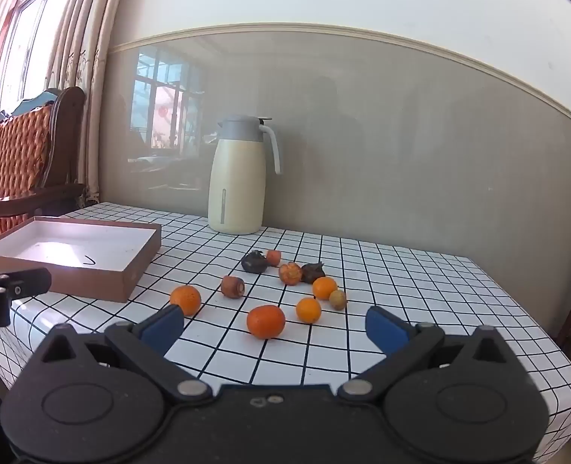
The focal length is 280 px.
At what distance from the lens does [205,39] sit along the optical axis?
0.660m

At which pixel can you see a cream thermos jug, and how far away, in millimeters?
[237,178], 609 millimeters

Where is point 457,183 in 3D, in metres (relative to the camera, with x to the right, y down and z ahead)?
(0.468, -0.135, 0.652)

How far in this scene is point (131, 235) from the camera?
0.497 meters

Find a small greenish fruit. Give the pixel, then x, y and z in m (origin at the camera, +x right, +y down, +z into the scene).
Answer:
(338, 299), at (0.073, 0.092, 0.375)

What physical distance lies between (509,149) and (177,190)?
3.263 ft

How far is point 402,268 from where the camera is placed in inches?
21.98

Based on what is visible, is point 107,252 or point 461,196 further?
point 461,196

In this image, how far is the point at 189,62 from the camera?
685mm

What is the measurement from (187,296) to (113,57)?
3.070 ft

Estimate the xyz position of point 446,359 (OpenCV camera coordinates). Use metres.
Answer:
(0.053, 0.041, 0.074)

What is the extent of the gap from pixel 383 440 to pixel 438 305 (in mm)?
454

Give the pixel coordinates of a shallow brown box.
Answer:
(124, 283)

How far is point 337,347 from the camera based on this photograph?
0.301 metres

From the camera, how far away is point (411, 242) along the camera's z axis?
2.337 ft

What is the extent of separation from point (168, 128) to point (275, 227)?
1.434 ft

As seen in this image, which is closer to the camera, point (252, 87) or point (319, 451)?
point (319, 451)

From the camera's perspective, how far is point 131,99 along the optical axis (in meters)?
0.739

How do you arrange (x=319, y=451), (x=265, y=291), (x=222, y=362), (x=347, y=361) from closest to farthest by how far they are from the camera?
(x=319, y=451) < (x=222, y=362) < (x=347, y=361) < (x=265, y=291)

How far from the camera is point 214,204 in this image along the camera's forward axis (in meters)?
0.635
